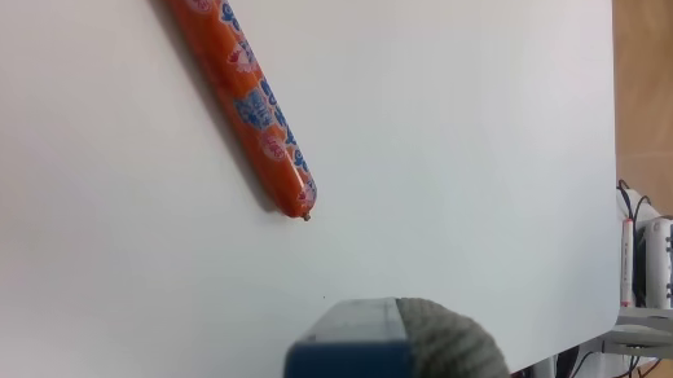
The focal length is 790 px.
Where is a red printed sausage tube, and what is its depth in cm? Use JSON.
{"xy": [240, 88], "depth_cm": 44.9}
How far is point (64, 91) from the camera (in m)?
0.391
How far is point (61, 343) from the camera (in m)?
0.392
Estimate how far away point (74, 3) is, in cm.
39.5
